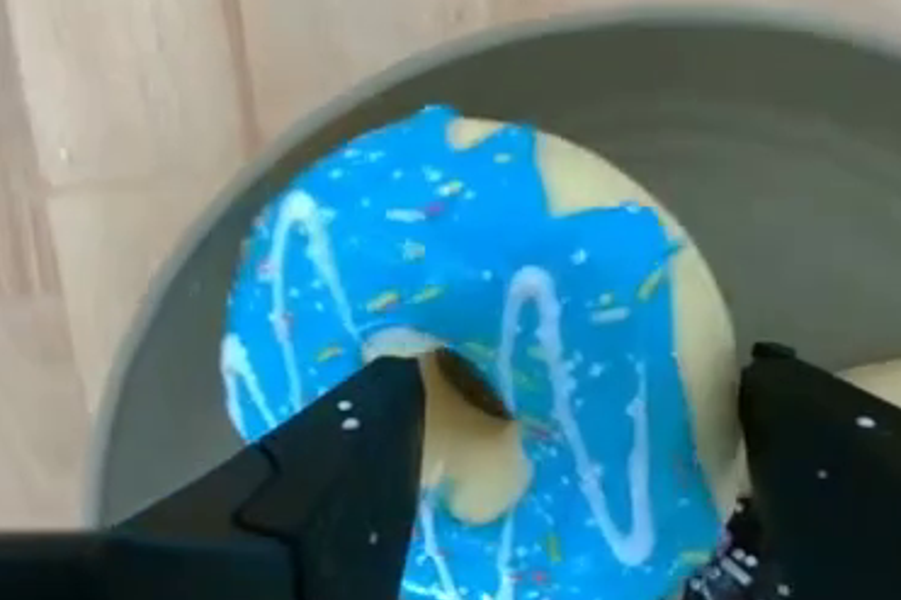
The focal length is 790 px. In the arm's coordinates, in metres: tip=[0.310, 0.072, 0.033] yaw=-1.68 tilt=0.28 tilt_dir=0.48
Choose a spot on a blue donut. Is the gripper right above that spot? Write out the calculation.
Blue donut: at (414, 239)
Spot straight below the gripper: (582, 370)
Error right in the image ≈ -0.021 m
Error up in the image ≈ 0.019 m
Image right, in the arm's axes = (cos(yaw), sin(yaw)) = (cos(-1.68), sin(-1.68)) = (-0.109, -0.994)
Image up, in the arm's axes = (-sin(yaw), cos(yaw)) = (0.994, -0.109)
Move = error right × image right + error up × image up = -0.021 × (-0.109, -0.994) + 0.019 × (0.994, -0.109) = (0.021, 0.019) m
Goal = tip + move = (0.310, 0.072) + (0.021, 0.019) = (0.331, 0.091) m
Length of the move = √(0.021² + 0.019²) = 0.028 m
Lined up (within 0.02 m)? 0.028 ≥ 0.02, so no
